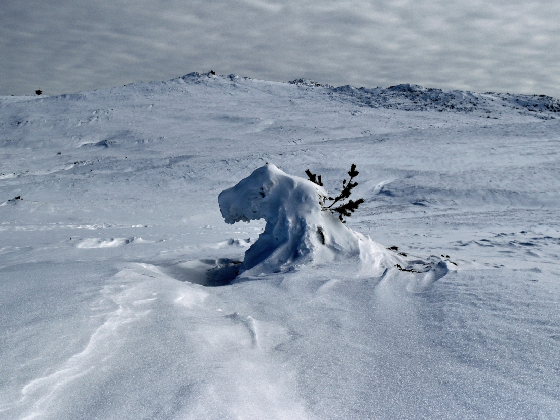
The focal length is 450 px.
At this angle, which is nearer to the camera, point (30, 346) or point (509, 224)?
point (30, 346)

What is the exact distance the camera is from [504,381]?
2.12 meters

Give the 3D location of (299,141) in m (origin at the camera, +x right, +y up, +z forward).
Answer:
(0.78, 2.72, 17.99)

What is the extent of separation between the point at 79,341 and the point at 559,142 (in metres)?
17.9

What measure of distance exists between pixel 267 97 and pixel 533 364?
80.6 ft

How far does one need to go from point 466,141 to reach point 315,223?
45.2 feet

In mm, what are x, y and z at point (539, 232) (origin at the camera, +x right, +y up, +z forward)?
(4606, -395, 8055)

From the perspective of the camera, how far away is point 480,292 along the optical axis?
3436 millimetres

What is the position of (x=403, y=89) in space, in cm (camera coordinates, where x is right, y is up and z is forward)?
(737, 722, 2712)

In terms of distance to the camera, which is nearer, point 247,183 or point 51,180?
point 247,183

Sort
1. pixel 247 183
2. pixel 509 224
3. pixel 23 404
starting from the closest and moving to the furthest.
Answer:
pixel 23 404
pixel 247 183
pixel 509 224

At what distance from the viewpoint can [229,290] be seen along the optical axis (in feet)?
12.8

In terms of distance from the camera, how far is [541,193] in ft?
37.5

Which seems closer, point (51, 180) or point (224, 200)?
point (224, 200)

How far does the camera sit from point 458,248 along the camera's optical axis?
22.2 feet

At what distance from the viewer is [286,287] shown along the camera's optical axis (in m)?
3.92

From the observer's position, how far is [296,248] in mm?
4910

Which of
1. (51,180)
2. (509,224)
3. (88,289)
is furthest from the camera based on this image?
(51,180)

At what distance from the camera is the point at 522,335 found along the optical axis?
103 inches

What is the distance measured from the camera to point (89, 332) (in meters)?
2.39

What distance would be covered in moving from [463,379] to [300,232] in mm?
2945

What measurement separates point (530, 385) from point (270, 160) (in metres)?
13.4

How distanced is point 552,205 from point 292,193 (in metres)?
8.44
